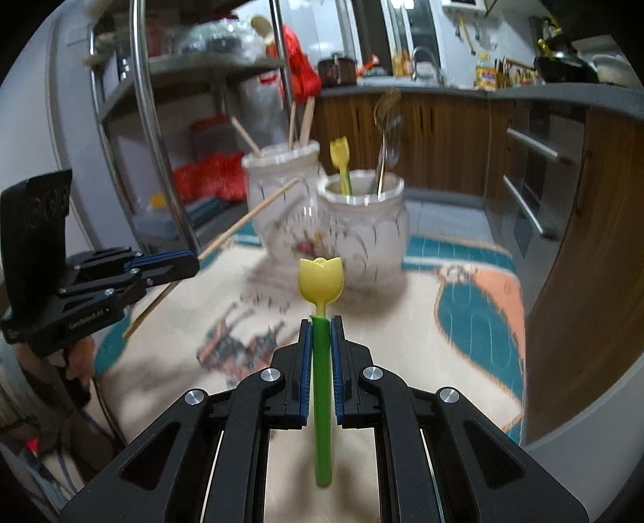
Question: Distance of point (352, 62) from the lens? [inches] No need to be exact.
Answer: Estimated at 50 inches.

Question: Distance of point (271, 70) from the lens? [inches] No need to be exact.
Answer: Estimated at 26 inches.

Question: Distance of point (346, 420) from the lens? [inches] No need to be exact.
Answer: Estimated at 3 inches.

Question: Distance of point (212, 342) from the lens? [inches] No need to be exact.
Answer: Estimated at 8 inches.

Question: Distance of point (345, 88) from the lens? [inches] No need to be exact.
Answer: Estimated at 49 inches.

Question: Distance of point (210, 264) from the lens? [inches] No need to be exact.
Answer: Estimated at 13 inches.

